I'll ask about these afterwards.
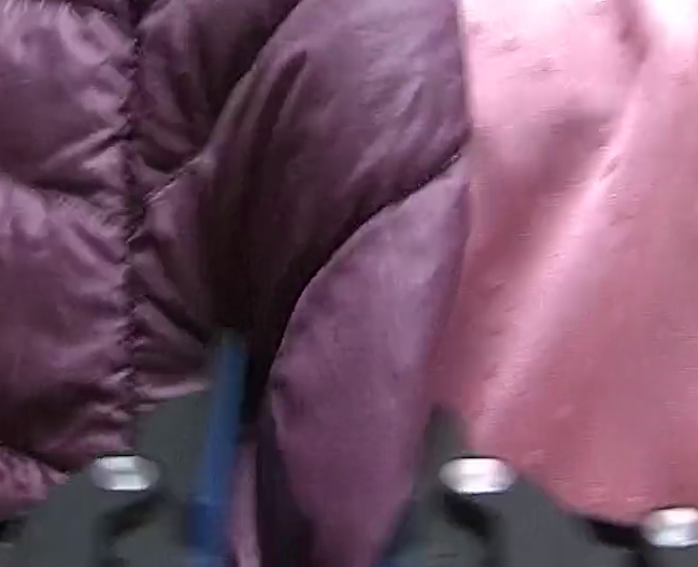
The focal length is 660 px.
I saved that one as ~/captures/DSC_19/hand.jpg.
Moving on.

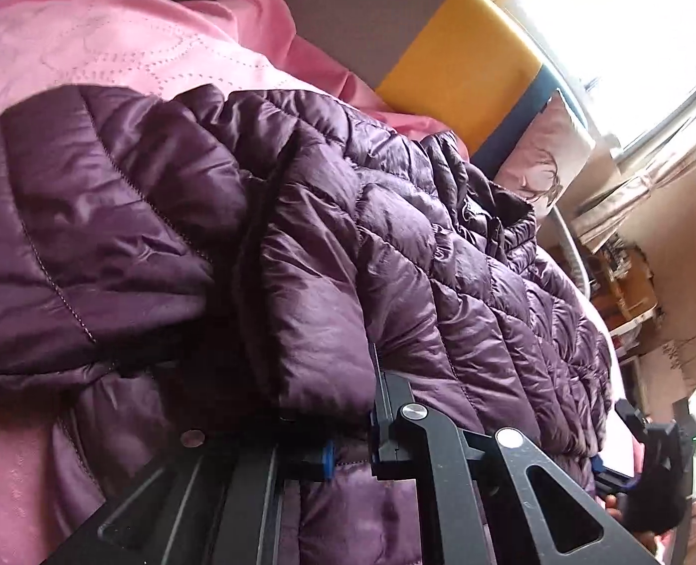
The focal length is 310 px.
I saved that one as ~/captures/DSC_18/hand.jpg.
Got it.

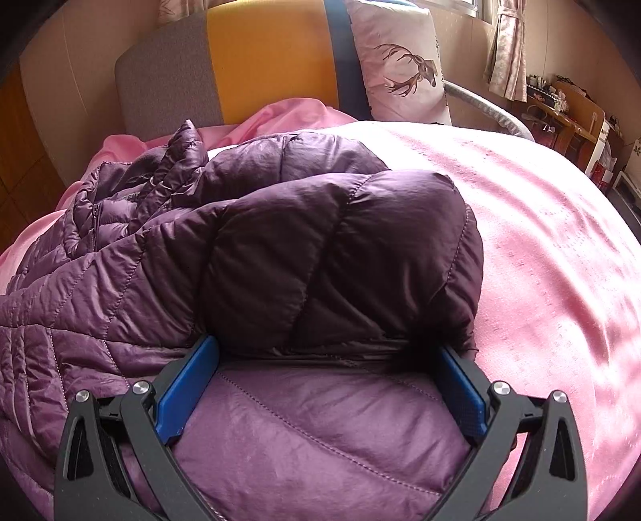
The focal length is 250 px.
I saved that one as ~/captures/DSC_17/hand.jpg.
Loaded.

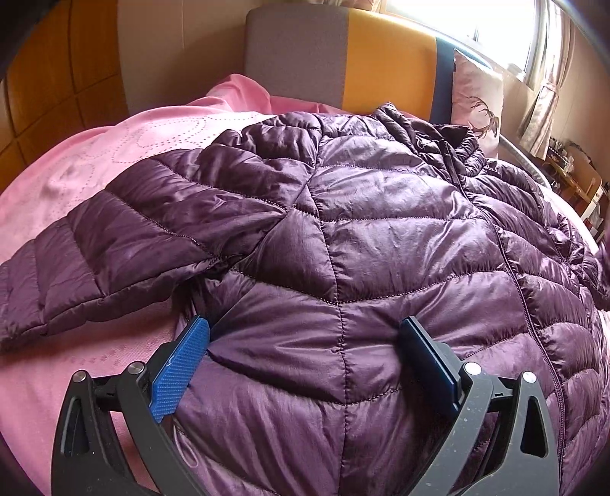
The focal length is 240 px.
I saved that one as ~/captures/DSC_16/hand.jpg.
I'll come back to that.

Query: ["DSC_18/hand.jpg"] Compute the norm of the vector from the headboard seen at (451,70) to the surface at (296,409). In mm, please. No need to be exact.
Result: 926 millimetres.
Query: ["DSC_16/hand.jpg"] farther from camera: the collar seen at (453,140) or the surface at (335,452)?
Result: The collar seen at (453,140).
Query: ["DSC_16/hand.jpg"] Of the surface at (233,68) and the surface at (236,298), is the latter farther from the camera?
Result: No.
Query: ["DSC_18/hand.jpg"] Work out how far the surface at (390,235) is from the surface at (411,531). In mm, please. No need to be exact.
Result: 124 millimetres.
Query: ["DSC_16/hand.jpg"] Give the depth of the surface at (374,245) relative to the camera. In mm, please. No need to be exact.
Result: 125 millimetres.
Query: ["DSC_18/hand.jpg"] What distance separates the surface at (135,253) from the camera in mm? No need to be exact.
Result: 82 millimetres.
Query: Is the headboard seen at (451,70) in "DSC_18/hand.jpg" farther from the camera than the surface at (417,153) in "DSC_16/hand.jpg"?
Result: Yes.
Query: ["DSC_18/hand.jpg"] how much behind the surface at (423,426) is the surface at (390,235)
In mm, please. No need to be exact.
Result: 60 millimetres.
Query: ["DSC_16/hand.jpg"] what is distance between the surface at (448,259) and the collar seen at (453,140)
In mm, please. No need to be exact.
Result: 265 millimetres.
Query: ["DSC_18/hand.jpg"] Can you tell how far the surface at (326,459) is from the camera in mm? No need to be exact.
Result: 68 millimetres.
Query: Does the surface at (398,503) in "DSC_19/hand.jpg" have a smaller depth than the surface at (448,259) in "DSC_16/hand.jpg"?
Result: Yes.
